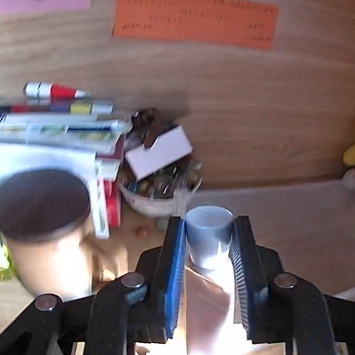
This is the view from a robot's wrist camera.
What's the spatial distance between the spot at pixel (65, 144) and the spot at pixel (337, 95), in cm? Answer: 40.0 cm
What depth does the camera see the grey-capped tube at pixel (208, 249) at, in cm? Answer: 11.5 cm
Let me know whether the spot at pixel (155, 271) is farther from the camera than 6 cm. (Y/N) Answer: Y
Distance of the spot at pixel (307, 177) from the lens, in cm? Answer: 48.0 cm
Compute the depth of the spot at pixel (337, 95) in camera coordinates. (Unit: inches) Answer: 15.6 in
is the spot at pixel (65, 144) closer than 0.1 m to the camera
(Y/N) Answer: N
